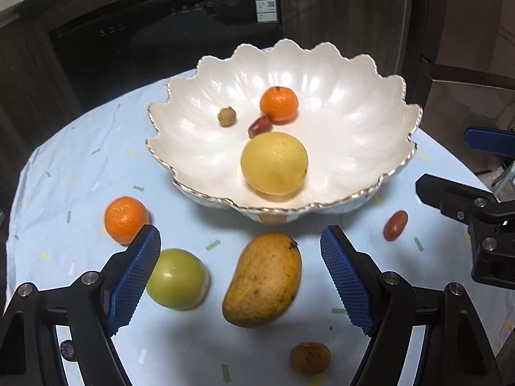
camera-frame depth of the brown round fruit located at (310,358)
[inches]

About 4.7 in.

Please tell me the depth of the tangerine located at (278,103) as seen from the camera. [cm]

About 28.3 cm.

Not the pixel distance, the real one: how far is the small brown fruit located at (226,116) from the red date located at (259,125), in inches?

About 1.8 in.

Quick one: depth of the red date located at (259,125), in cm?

About 28.1 cm.

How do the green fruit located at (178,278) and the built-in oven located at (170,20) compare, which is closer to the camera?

The green fruit.

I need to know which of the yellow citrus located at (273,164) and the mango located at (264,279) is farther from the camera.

The yellow citrus.

